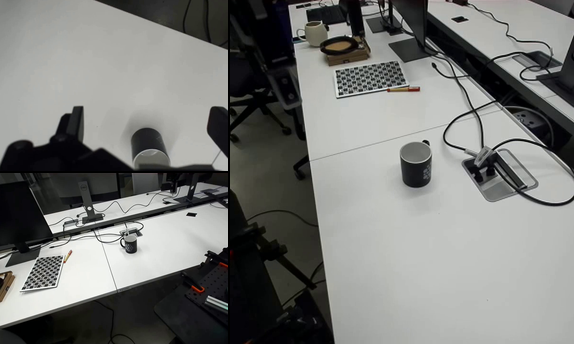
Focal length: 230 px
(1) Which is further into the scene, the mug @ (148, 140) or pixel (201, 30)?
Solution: pixel (201, 30)
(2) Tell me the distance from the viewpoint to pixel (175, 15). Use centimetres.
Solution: about 132.5 cm
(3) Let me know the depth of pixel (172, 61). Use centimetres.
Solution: about 54.5 cm
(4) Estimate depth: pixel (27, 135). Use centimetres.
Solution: about 62.2 cm
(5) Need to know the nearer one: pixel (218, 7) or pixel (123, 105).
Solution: pixel (123, 105)
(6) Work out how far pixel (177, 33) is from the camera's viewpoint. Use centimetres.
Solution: about 52.6 cm
